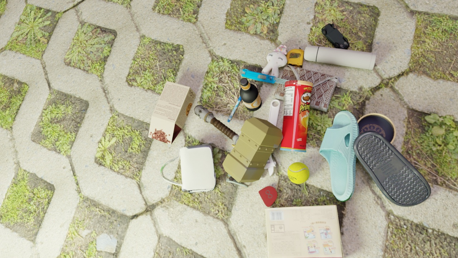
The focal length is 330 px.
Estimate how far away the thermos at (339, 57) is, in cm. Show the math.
Edge pixels: (304, 52), (374, 62)
Actual size across the view ≈ 23.6 cm
Apparent size = √((374 - 304)² + (62 - 52)²) = 71 px
Depth = focal length · actual size / apparent size = 330 · 23.6 / 71 = 109.7 cm
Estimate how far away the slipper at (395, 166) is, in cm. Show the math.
Edge pixels: (357, 136), (420, 203)
Actual size across the view ≈ 25.8 cm
Apparent size = √((420 - 357)² + (203 - 136)²) = 92 px
Depth = focal length · actual size / apparent size = 330 · 25.8 / 92 = 92.5 cm
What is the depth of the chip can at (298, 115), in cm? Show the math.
Edge pixels: (299, 80), (292, 151)
Actual size across the view ≈ 22.1 cm
Apparent size = √((299 - 292)² + (151 - 80)²) = 71 px
Depth = focal length · actual size / apparent size = 330 · 22.1 / 71 = 102.7 cm
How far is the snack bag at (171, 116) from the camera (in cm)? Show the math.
Edge pixels: (182, 85), (159, 141)
Actual size across the view ≈ 21.3 cm
Apparent size = √((182 - 159)² + (141 - 85)²) = 61 px
Depth = focal length · actual size / apparent size = 330 · 21.3 / 61 = 115.2 cm
